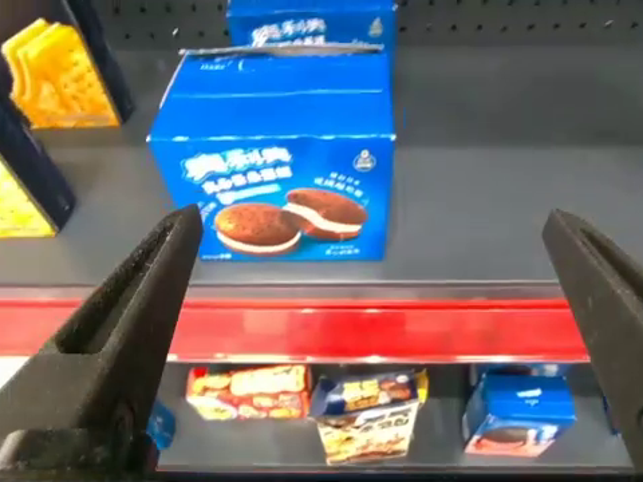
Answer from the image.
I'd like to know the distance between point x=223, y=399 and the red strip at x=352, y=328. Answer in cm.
About 33.5cm apart.

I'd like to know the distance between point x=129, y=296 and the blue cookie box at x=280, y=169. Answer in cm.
About 11.1cm apart.

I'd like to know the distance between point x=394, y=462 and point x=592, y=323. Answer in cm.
About 50.0cm apart.

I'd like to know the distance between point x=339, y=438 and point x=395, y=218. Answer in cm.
About 29.9cm apart.

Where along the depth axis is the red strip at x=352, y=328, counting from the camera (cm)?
Depth: 23.4cm.

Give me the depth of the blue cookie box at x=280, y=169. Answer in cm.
19.3cm from the camera.

